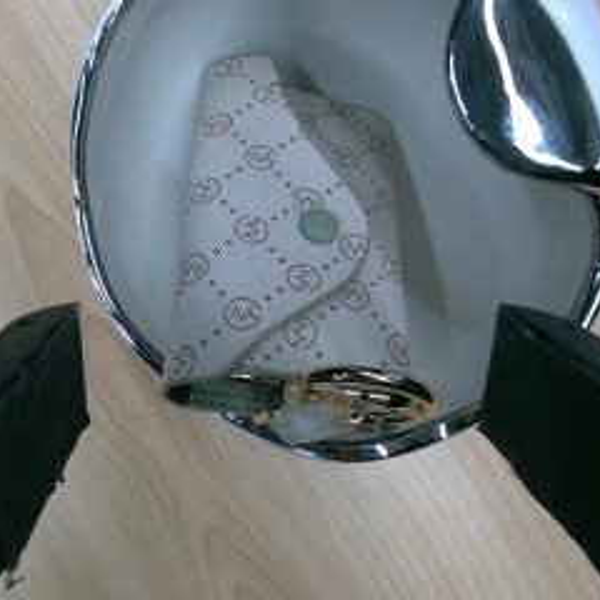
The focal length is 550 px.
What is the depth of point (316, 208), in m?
0.142
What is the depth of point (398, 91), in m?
0.168
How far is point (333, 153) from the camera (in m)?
0.162
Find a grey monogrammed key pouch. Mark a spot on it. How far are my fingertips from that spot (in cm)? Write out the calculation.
Where the fingertips would meet: at (282, 331), depth ≈ 11.2 cm
Grey monogrammed key pouch: at (288, 306), depth ≈ 12.8 cm
Forward = object depth − fingertip depth = 12.8 − 11.2 = 1.6 cm
Right of the fingertips ≈ 0.3 cm
Down from the fingertips ≈ -0.5 cm
Distance = √(forward² + right² + down²) = √(1.6² + 0.3² + (-0.5)²) = 1.7 cm
